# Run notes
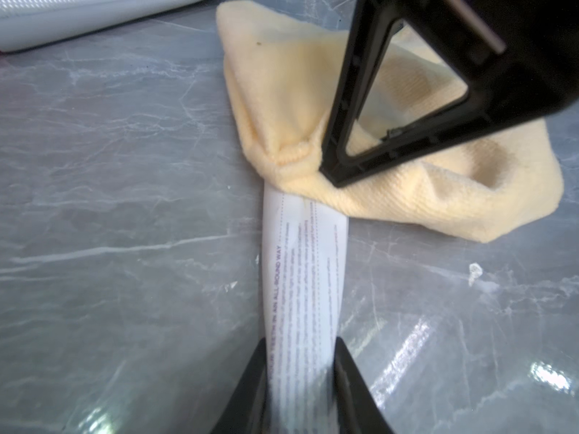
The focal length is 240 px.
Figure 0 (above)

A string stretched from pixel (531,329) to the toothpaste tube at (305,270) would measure 0.12 m.
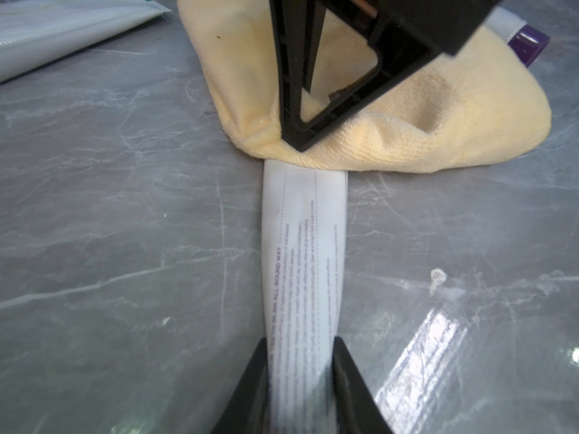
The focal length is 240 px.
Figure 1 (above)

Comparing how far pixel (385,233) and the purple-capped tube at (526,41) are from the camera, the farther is the purple-capped tube at (526,41).
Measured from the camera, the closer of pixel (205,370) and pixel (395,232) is pixel (205,370).
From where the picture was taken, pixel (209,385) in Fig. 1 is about 0.10 m away.
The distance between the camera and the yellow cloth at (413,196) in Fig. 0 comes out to 0.10 m.
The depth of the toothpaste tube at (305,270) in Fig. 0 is 0.10 m.
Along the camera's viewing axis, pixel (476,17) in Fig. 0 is 0.06 m out.
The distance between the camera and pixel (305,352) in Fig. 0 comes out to 0.09 m.
